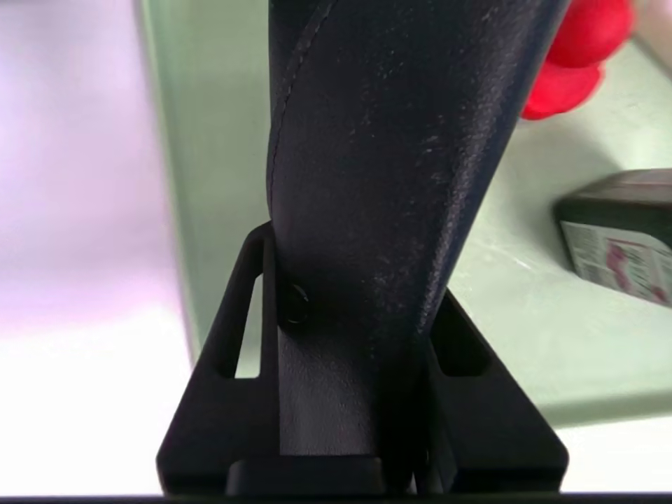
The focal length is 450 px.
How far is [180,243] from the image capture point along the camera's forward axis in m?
0.206

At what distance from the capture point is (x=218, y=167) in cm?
20.1

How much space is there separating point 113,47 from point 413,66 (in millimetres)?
176

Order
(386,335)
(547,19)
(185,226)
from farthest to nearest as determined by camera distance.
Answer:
(185,226) > (386,335) > (547,19)

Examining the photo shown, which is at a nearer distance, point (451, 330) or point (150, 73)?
point (451, 330)

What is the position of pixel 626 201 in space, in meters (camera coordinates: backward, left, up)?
(-0.177, -0.107, 0.019)

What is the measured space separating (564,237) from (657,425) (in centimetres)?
11.5

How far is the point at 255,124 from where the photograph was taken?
20.0 cm

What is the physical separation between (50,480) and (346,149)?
24.0 cm

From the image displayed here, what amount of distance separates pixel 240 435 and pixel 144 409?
173mm

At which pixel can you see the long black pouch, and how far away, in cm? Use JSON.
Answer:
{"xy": [390, 140], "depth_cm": 7.3}

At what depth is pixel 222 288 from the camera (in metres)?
0.209

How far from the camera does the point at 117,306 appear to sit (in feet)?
0.676

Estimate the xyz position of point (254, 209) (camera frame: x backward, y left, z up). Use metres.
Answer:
(-0.206, 0.038, 0.020)

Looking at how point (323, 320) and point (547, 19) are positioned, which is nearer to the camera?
point (547, 19)

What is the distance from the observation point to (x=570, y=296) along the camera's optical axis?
0.756 ft

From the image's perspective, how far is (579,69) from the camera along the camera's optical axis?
0.189 metres

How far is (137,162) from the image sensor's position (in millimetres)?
198
